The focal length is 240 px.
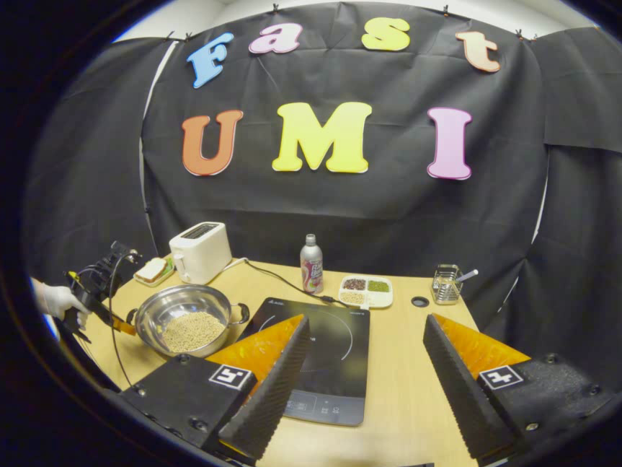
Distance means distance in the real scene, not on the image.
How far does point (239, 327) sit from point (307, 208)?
0.509m

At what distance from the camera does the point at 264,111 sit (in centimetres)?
76.6

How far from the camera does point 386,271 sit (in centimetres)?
85.4

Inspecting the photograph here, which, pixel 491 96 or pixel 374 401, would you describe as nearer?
pixel 374 401

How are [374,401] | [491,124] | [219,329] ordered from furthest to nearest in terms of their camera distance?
[491,124] → [219,329] → [374,401]

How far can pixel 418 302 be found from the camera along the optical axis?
1.916ft

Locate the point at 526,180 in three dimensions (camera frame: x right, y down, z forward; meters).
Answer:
(0.789, -0.234, 0.564)

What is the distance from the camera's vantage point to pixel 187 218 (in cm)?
98.5

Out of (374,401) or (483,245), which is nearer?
(374,401)

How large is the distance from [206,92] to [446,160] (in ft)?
3.521

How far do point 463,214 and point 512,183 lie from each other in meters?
0.252

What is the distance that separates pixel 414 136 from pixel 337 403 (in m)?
0.845

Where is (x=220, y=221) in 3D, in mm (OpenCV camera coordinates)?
(-397, -57, 949)

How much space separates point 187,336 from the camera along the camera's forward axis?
45.8cm

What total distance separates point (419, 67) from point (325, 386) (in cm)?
109.3

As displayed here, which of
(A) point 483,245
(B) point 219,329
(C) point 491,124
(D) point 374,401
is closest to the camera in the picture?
(D) point 374,401

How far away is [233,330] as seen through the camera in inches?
20.46

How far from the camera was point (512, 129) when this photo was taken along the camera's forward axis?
1.720ft

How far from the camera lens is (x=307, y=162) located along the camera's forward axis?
0.778 metres

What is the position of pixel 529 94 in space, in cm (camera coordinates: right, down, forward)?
(81.9, -65.6, 43.1)

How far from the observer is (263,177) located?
2.757 ft

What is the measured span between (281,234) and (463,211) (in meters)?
0.688

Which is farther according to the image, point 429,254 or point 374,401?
point 429,254
